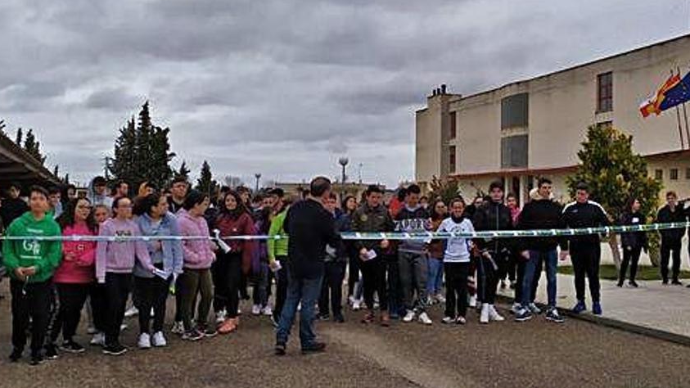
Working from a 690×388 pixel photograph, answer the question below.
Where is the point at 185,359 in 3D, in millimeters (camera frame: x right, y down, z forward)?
(-1623, 1686, 8723)

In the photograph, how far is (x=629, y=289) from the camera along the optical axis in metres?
14.9

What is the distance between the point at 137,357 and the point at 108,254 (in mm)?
1119

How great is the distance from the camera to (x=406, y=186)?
12.2 meters

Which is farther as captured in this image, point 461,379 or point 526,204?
point 526,204

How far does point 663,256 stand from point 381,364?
9.03 metres

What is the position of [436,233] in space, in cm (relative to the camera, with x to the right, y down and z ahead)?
(120, 52, 1125)

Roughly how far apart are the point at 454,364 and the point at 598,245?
13.2 feet

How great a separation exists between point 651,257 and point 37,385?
16.7 metres

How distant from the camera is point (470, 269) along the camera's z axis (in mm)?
11812

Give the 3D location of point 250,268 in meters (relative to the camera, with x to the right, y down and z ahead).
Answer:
(-1.22, 0.96, 11.15)

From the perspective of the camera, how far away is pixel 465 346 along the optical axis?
31.1 feet

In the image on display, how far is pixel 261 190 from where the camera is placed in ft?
47.7

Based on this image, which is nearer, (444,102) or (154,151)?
(154,151)

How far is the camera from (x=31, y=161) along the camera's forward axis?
30.8m

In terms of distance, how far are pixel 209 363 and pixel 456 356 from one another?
2.54m

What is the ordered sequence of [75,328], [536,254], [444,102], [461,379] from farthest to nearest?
[444,102], [536,254], [75,328], [461,379]

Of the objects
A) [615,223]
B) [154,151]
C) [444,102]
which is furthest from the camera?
[444,102]

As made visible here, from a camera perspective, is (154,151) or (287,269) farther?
(154,151)

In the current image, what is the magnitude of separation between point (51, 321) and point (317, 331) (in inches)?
123

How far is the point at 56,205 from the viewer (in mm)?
11728

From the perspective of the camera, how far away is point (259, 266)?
11715 millimetres

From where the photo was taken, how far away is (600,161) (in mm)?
19742
